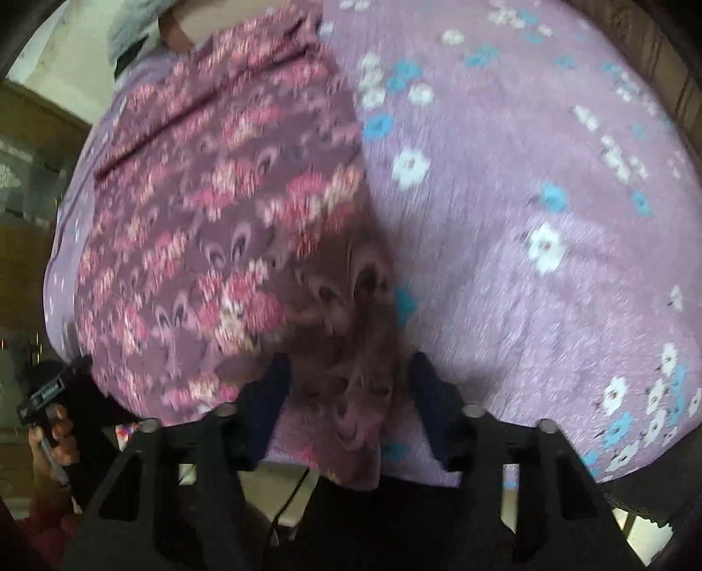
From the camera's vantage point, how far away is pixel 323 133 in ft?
0.613

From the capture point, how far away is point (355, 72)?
19.5cm

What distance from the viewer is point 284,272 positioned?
0.564 ft

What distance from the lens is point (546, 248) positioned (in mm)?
128

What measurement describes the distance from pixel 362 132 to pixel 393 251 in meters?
0.098

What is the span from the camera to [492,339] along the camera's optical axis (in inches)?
5.10

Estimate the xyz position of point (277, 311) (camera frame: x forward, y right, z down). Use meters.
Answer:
(0.168, -0.045, 0.014)

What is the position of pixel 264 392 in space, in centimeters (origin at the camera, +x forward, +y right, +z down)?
(8.6, -2.9, 3.6)

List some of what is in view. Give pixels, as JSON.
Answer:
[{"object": "wooden cabinet", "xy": [26, 185]}, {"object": "grey quilted pillow", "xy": [127, 39]}]

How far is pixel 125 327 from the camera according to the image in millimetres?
218

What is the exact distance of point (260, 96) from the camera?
22.0 centimetres

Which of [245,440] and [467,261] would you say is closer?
[245,440]

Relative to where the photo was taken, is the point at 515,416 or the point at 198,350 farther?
the point at 198,350

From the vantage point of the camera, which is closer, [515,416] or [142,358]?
[515,416]

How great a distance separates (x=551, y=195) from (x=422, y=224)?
0.305 feet

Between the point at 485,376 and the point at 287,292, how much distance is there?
12.8cm

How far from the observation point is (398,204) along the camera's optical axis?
0.158m

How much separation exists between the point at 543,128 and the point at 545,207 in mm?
74
